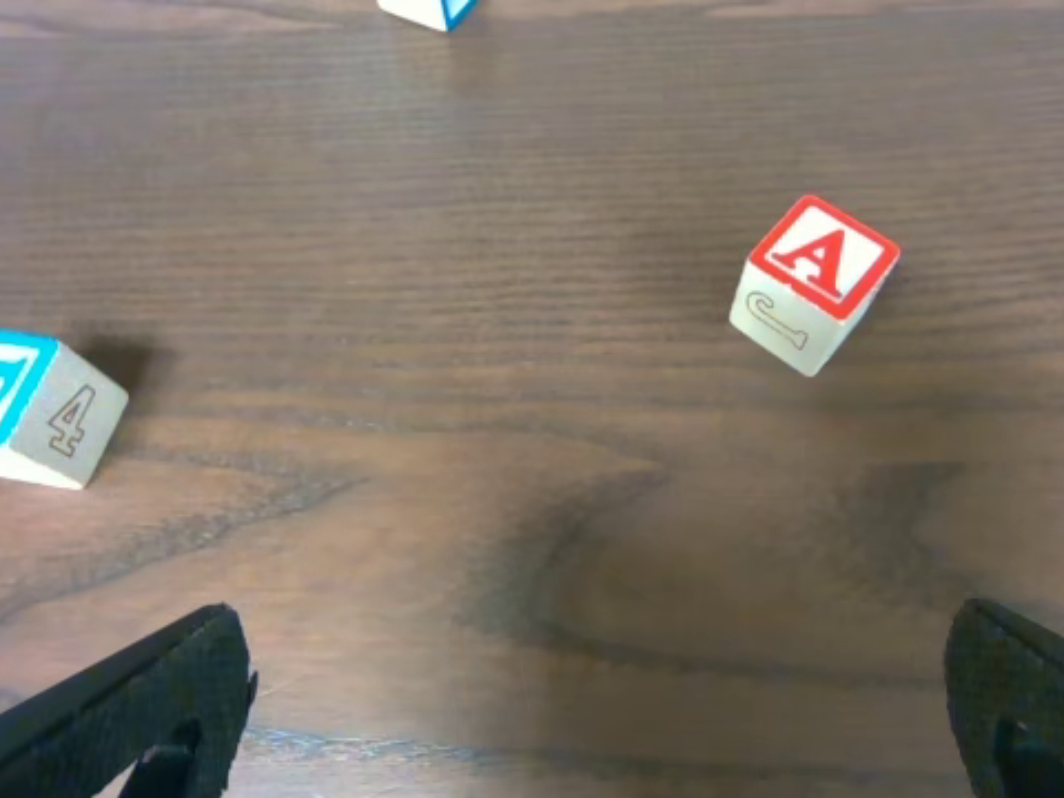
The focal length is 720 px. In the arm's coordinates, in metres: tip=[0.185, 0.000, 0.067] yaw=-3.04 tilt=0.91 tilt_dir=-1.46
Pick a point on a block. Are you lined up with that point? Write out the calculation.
Block: at (12, 408)
Spot straight below the gripper: (592, 706)
Offset right in the picture ~ -0.137 m
Offset up in the picture ~ 0.061 m
Picture right, in the arm's axes = (cos(yaw), sin(yaw)) = (cos(-3.04), sin(-3.04)) = (-0.995, -0.101)
Picture up, in the arm's axes = (-sin(yaw), cos(yaw)) = (0.101, -0.995)
Move = offset right * picture right + offset up * picture up = -0.137 * (-0.995, -0.101) + 0.061 * (0.101, -0.995) = (0.142, -0.047) m
New position = tip + move = (0.185, 0.000) + (0.142, -0.047) = (0.327, -0.047) m
Distance to move = sqrt(0.142**2 + (-0.047)**2) = 0.150 m
Lined up (within 0.02 m)? 0.150 >= 0.02, so no
